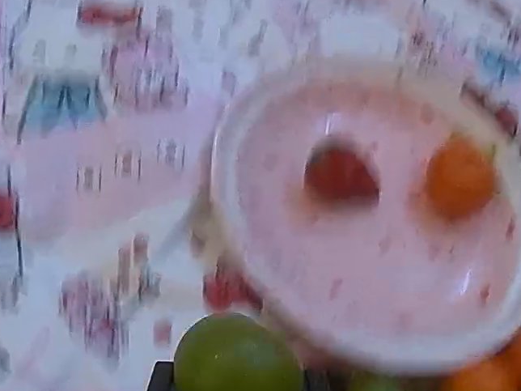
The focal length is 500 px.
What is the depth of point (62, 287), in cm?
23.0
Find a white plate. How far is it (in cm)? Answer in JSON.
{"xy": [235, 189], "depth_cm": 25.1}
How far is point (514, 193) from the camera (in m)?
0.276
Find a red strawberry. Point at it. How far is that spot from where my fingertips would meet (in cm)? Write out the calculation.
Where the fingertips would meet: at (236, 384), depth ≈ 13.1 cm
Red strawberry: at (341, 172), depth ≈ 25.5 cm
Forward = object depth − fingertip depth = 25.5 − 13.1 = 12.4 cm
Right of the fingertips ≈ 5.5 cm
Down from the fingertips ≈ -7.8 cm
Distance = √(forward² + right² + down²) = √(12.4² + 5.5² + (-7.8)²) = 15.6 cm
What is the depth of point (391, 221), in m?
0.277
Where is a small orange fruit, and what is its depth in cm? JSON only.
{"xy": [458, 176], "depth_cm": 26.2}
